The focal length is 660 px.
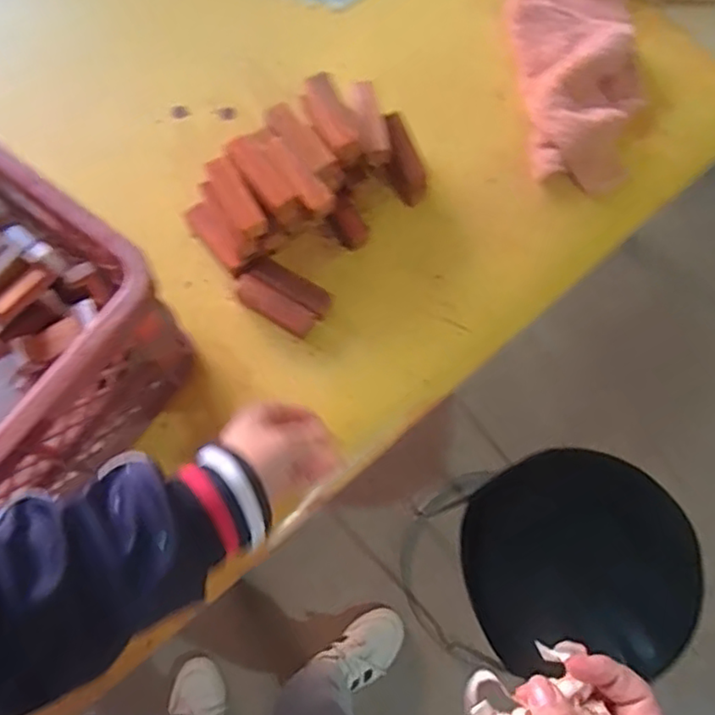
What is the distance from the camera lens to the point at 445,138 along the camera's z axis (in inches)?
26.84

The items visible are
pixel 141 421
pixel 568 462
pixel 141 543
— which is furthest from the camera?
pixel 568 462

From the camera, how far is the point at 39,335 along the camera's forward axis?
19.49 inches

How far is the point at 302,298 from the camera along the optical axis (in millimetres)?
616

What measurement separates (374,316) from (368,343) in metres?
0.027

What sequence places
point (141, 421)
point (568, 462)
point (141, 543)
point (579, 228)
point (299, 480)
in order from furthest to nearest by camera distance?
point (568, 462) > point (579, 228) > point (141, 421) > point (299, 480) > point (141, 543)

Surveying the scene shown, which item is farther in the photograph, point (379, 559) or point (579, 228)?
point (379, 559)

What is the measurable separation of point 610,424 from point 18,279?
1.179 meters

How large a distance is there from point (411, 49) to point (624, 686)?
0.626m

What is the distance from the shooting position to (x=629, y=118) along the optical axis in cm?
67.5

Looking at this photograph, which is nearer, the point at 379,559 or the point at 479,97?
the point at 479,97

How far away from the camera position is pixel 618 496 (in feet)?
2.641

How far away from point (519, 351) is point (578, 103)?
79.1 centimetres

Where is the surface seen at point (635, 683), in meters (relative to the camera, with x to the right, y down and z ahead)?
(0.134, 0.157, 0.317)

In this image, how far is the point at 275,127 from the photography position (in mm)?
585

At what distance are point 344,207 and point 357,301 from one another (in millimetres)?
87

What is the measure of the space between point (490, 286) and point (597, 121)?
0.635ft

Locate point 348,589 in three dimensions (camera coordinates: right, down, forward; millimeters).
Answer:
(-17, 425, 1191)

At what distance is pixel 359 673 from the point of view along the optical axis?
109.7 centimetres

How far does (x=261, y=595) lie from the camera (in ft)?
3.776

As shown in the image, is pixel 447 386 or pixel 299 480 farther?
pixel 447 386

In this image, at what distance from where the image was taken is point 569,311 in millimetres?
1436

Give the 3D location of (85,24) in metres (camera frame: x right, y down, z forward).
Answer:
(-0.283, -0.345, 0.688)
